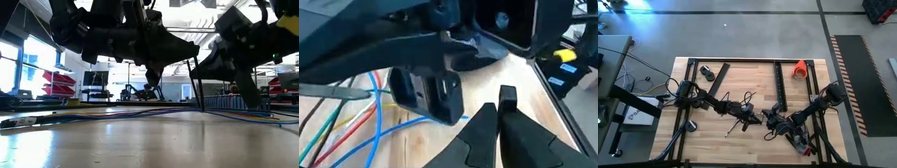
Q1. is the camera less than 68 cm away from the point at <550, 111>
A1. Yes.

Q2. How far off is the point at <363, 128> from the point at <351, 79>? (in cm)
A2. 5.0 cm.

Q3. i need the depth for the point at <399, 0>
(in cm)
A3. 11.6 cm.

Q4. Can you tell how far the point at <363, 128> is from the camera? (in cm)
A4. 21.2 cm.

Q5. So how far is the point at <431, 34> from the point at <399, 0>? (in cm)
A5. 2.6 cm.

